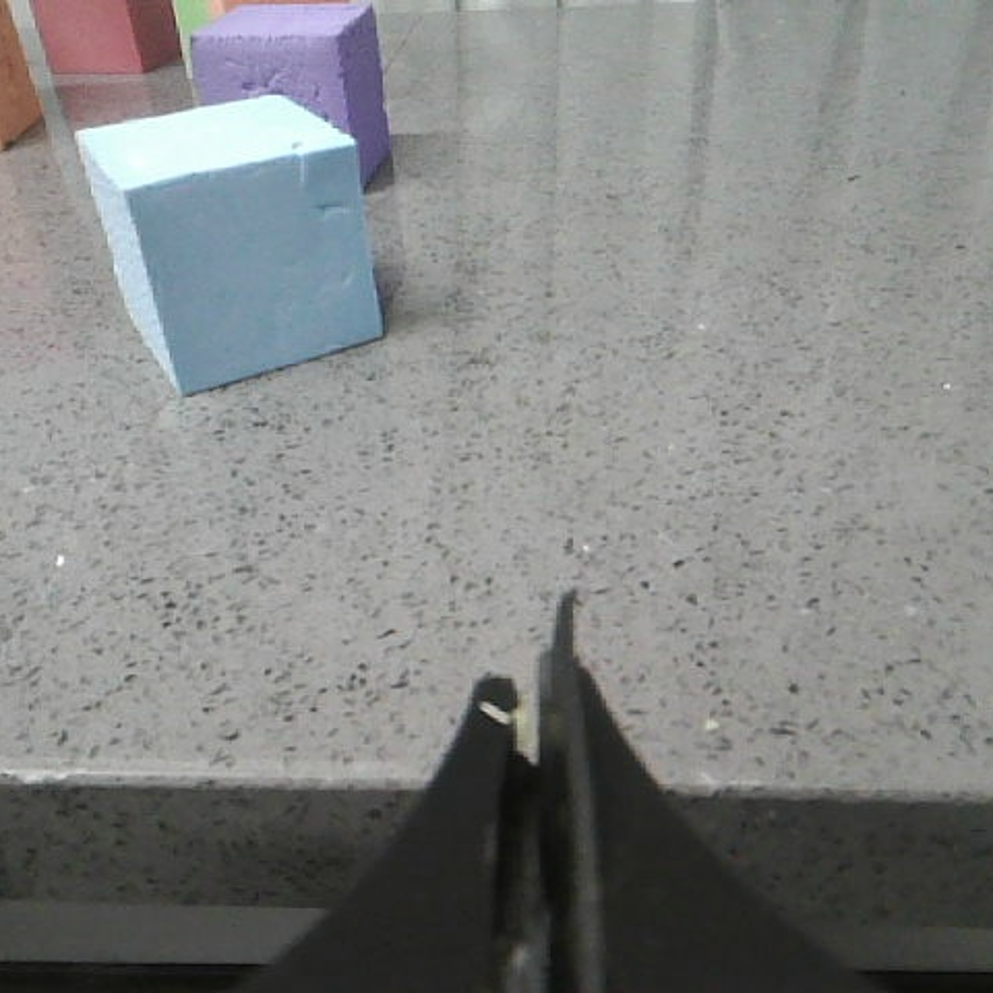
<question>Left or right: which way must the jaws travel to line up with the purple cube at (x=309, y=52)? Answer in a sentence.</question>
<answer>Relative to the gripper, the purple cube at (x=309, y=52) is on the left.</answer>
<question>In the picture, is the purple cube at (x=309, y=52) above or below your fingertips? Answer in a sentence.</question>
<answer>In the picture, the purple cube at (x=309, y=52) is above the fingertips.</answer>
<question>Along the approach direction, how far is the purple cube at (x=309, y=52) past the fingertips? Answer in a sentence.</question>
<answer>The purple cube at (x=309, y=52) lies ahead of the gripper tips, along the gripper axis, by 31.3 cm.</answer>
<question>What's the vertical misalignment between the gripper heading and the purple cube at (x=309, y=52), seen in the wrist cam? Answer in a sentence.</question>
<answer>The up/down move of the end effector in its own frame that lines it up with the purple cube at (x=309, y=52) is 8.3 cm up.</answer>
